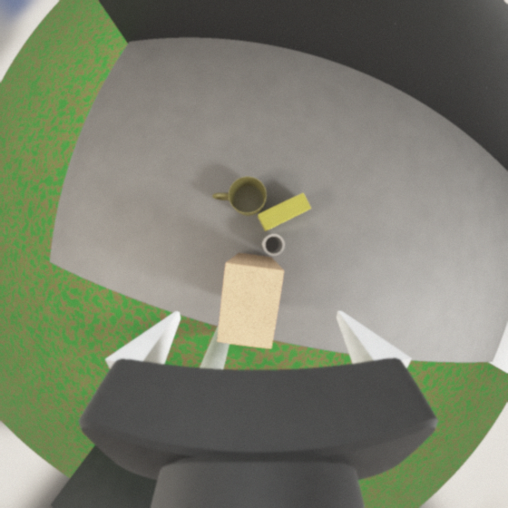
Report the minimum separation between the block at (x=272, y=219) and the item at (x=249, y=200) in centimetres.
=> 0.6
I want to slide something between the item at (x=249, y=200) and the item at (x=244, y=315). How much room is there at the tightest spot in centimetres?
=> 8.4
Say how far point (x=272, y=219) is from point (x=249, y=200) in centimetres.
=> 9.0
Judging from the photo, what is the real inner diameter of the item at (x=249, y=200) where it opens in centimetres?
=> 7.4
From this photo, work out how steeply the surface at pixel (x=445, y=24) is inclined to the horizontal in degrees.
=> 90
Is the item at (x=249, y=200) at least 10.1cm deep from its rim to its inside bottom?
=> No.
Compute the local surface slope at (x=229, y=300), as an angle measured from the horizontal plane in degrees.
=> 0
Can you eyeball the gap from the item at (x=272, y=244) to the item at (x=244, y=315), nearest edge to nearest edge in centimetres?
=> 0.8
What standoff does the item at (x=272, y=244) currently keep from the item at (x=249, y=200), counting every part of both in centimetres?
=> 5.4
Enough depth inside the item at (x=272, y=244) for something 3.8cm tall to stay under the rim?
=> Yes.
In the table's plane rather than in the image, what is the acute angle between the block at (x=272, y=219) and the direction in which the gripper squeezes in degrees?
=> 26
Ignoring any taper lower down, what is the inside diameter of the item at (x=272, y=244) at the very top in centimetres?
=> 3.5
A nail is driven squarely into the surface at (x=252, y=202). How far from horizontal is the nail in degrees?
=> 90
